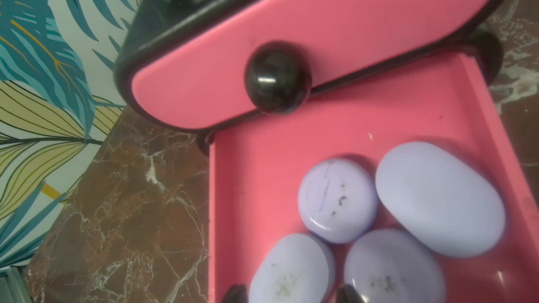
* **the black knob observed depth:** 10 centimeters
* **the black knob width across:** 3 centimeters
